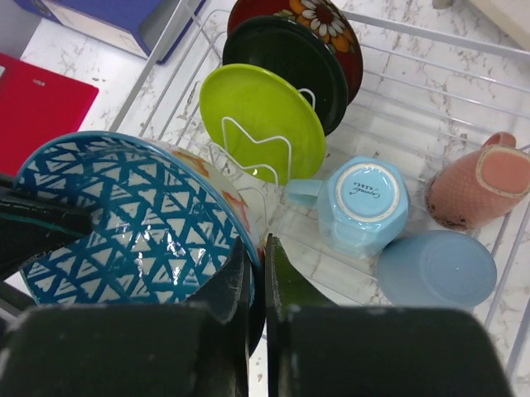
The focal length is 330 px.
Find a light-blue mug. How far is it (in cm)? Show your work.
Pixel: (361, 203)
Edge pixels: (318, 222), (406, 191)
Apparent size = √((406 - 318)² + (222 - 191)²) = 93 px
Actual size ≈ 7.5 cm
Depth = focal length · actual size / apparent size = 330 · 7.5 / 93 = 26.6 cm
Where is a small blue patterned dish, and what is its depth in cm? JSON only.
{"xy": [164, 233], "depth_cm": 17.7}
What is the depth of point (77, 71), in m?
0.517
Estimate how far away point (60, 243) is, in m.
0.148
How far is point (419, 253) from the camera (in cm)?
23.7
